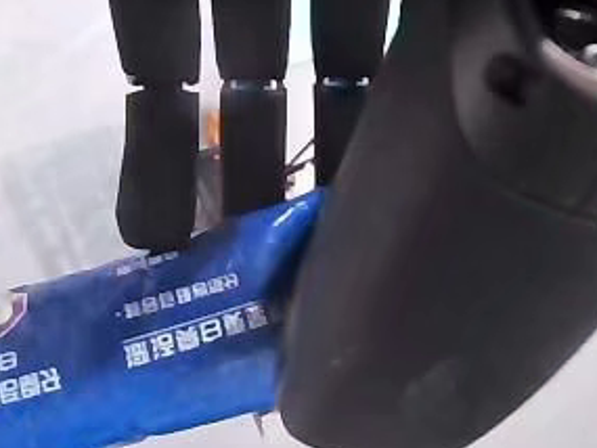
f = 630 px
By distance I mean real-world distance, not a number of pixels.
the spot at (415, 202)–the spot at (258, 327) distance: 2.1 inches.
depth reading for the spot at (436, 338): 2.8 inches.
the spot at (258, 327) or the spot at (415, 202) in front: The spot at (415, 202).
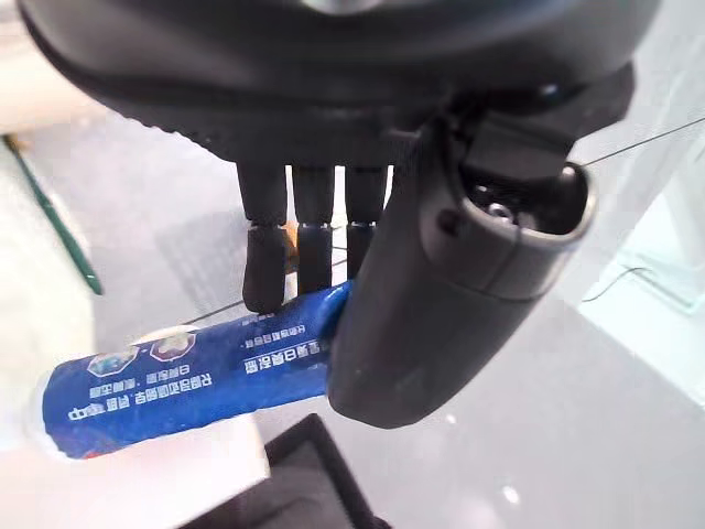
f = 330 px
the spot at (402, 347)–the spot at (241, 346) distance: 2.4 inches.
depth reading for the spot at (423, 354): 2.8 inches.
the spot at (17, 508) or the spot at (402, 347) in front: The spot at (402, 347).
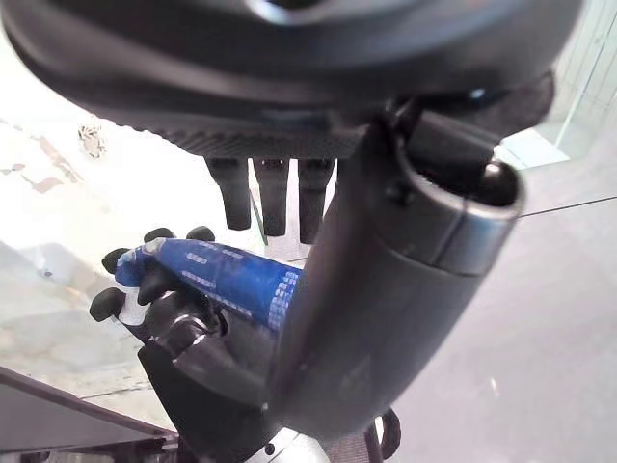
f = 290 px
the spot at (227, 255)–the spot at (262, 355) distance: 2.0 inches.
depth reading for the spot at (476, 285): 2.4 inches.
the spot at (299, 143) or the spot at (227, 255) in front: The spot at (299, 143).
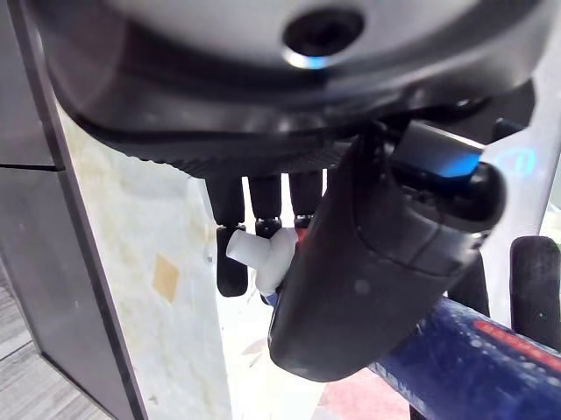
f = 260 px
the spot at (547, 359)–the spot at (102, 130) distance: 4.6 inches.
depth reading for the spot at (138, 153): 2.6 inches.
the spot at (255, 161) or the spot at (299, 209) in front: The spot at (255, 161).
